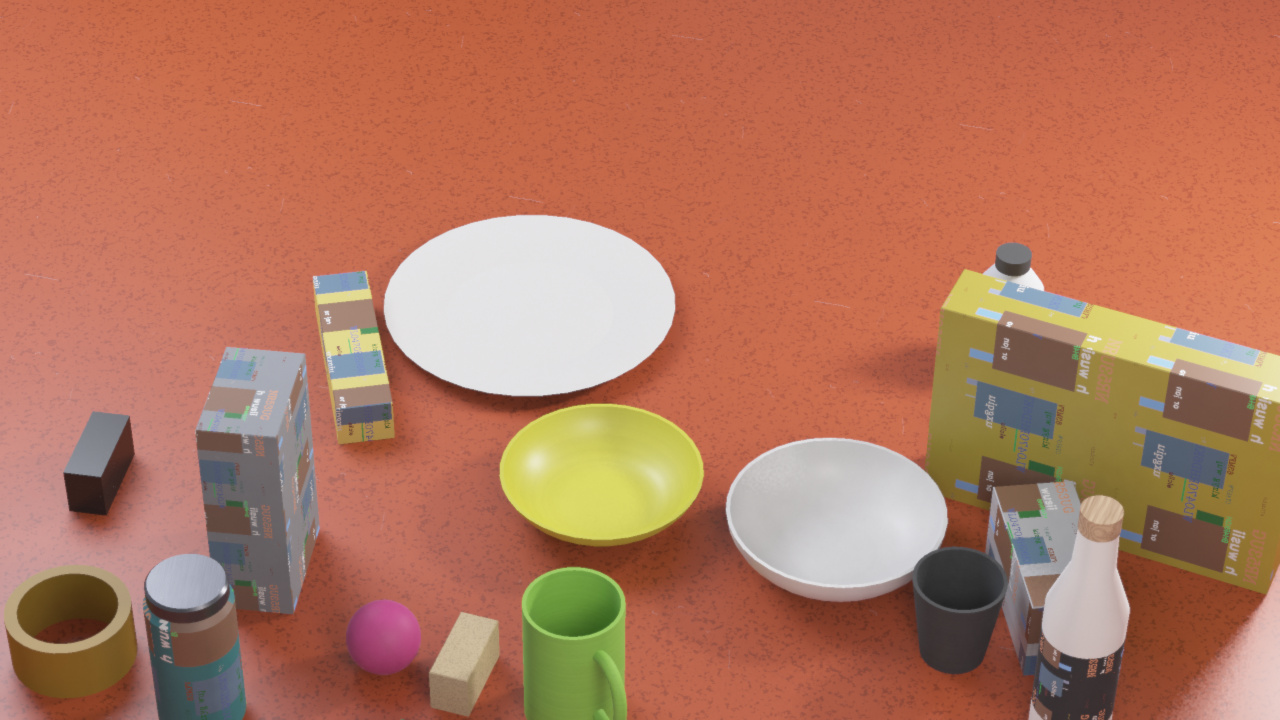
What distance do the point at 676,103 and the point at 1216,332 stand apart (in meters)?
0.585

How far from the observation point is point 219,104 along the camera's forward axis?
2.754 metres

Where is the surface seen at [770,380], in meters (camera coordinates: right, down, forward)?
(0.112, 0.018, 2.441)

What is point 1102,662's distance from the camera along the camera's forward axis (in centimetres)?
203.2

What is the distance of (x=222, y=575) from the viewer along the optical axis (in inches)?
80.74

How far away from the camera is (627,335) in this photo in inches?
97.26

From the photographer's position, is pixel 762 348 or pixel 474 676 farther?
pixel 762 348

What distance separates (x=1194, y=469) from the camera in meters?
2.200

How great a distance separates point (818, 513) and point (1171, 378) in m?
0.317

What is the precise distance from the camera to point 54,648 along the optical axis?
6.949 feet

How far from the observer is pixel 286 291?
8.300ft

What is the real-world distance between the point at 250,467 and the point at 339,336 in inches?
12.43

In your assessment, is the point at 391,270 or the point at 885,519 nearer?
the point at 885,519

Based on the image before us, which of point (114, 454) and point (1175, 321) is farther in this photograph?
point (1175, 321)

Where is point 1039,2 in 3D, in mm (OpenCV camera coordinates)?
(408, -365, 2911)

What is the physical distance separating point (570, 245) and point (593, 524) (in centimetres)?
36.3

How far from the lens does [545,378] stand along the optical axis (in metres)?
2.422
